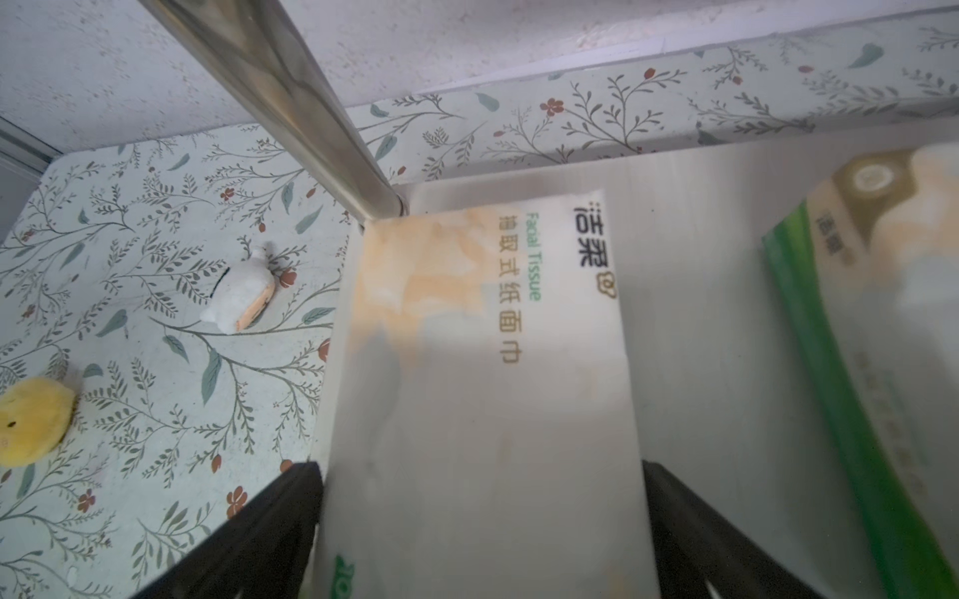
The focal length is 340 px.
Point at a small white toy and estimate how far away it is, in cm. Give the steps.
Position in the image: (244, 290)
Opposite edges: (221, 276), (264, 306)
Span in pixels = √((264 - 221)² + (306 - 276)²) = 52 px
Real span ≈ 3.8 cm
Distance from the camera = focal length · real span / span in pixels = 340 · 3.8 / 52 = 24.8 cm
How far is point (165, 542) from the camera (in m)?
0.22
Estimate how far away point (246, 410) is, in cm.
24.5
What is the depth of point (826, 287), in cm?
11.1
